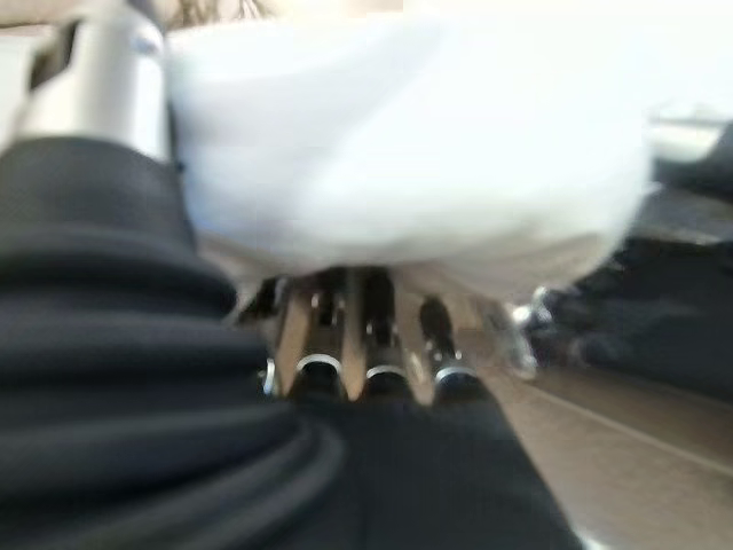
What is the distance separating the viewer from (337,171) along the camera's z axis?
3.13 inches

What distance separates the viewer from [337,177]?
3.13 inches

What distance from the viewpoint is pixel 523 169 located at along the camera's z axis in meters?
0.083

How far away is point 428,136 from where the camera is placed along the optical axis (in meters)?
0.080

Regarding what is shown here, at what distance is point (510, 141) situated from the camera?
0.269 feet

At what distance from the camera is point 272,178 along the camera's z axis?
0.261 feet

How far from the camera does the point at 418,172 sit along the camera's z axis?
0.080 m

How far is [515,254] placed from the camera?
9.5cm

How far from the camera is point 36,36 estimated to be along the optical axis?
1.667ft
